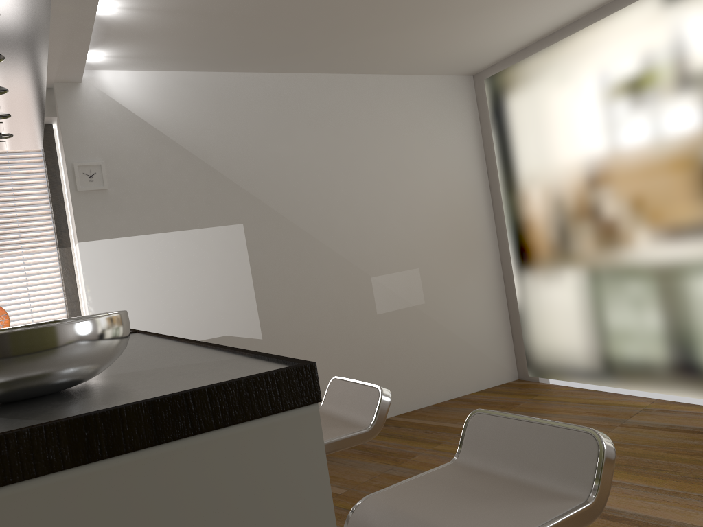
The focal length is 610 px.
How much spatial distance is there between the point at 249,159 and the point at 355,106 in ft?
3.35

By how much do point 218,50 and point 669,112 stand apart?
292cm

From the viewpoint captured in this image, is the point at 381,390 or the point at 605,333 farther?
the point at 605,333

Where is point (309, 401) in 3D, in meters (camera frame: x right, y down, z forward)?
(-0.06, 0.18, 0.80)

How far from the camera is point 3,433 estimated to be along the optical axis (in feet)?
2.10

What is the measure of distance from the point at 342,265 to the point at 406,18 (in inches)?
72.4

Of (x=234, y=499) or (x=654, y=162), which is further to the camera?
(x=654, y=162)

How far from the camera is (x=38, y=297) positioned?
402cm

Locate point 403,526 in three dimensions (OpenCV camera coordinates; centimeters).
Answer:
(10, 51, 119)

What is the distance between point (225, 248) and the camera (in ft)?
14.1

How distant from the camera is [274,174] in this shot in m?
4.51

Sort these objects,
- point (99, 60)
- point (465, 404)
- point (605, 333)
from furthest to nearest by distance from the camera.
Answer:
point (465, 404) → point (605, 333) → point (99, 60)

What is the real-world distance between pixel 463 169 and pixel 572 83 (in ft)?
3.86

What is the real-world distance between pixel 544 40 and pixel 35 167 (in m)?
3.80

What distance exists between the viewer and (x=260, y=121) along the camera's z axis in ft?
14.7

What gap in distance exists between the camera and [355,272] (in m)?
4.77

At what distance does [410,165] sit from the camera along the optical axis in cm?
508

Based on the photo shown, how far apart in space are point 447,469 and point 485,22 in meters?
3.54

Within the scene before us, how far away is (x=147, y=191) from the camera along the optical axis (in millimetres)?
4079

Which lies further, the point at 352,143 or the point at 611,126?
the point at 352,143

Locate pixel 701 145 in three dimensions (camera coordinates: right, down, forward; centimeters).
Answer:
(214, -72, 372)

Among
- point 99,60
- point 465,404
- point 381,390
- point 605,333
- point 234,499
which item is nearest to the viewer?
point 234,499

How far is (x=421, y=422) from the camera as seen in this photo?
4.55m
